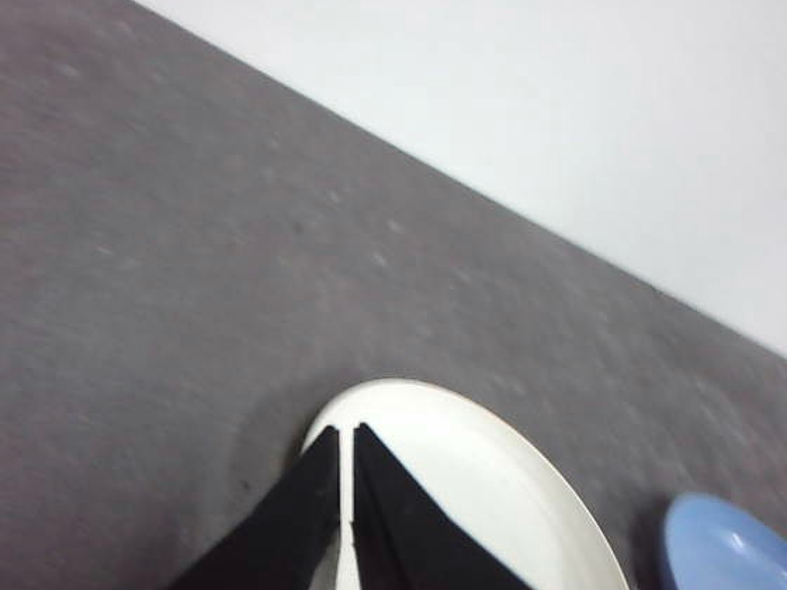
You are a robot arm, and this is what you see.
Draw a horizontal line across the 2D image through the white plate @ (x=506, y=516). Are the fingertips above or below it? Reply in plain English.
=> In the 2D image, the fingertips are above the white plate @ (x=506, y=516).
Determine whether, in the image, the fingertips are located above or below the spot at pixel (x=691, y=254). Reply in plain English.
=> In the image, the fingertips are below the spot at pixel (x=691, y=254).
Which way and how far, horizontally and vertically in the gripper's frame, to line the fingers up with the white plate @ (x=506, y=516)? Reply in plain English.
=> Shift 3.6 inches right and 7.3 inches down.
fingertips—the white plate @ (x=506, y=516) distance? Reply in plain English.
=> Looks like 11.4 inches.
